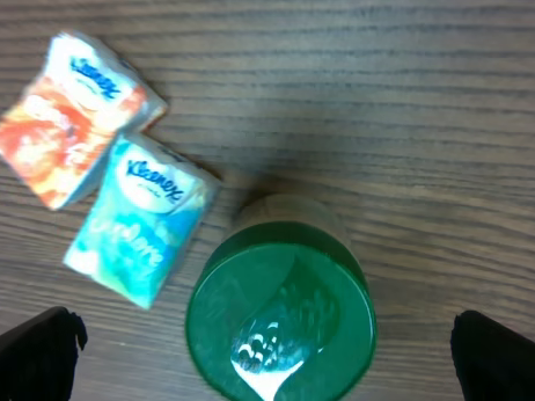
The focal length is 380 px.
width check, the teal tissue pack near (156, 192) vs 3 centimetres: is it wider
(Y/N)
Y
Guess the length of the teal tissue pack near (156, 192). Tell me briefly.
About 7.6 centimetres.
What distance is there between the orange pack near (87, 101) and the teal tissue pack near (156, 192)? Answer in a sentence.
The distance is about 5.2 centimetres.
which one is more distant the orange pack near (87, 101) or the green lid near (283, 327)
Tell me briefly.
The orange pack.
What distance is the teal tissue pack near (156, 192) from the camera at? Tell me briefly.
Looks like 17.5 centimetres.
